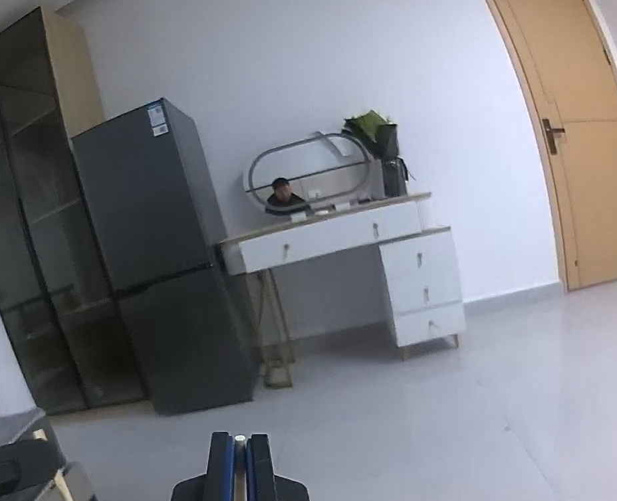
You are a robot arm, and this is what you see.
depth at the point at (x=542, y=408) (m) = 1.17
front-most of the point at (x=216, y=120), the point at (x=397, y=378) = point at (x=397, y=378)
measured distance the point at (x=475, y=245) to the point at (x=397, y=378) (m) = 0.96
